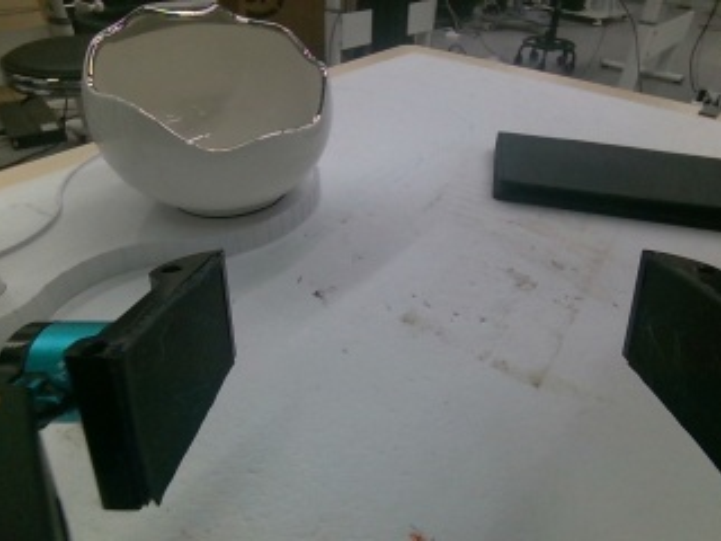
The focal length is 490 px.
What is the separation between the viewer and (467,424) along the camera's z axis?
0.662 feet

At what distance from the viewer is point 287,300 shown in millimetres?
262

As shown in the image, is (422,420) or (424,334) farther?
(424,334)

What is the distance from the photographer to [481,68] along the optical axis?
0.646 meters

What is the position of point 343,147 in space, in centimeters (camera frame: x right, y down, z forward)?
(-1.4, -10.6, 42.3)

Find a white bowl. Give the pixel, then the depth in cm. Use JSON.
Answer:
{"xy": [206, 107], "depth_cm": 33.3}

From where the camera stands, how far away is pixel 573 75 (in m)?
2.759

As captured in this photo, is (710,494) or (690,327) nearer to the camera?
(690,327)

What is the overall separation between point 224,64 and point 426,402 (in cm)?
25.1

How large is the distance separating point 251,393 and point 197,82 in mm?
215

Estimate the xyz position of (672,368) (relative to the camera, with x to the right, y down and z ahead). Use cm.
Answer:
(5.8, 1.8, 8.8)

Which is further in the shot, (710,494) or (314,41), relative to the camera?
(314,41)

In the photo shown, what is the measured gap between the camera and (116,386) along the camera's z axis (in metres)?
0.063

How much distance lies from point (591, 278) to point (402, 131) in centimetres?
23.9

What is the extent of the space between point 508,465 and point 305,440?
80mm

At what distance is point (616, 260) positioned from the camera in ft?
0.983

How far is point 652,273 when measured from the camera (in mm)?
94

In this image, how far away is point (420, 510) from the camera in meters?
0.173
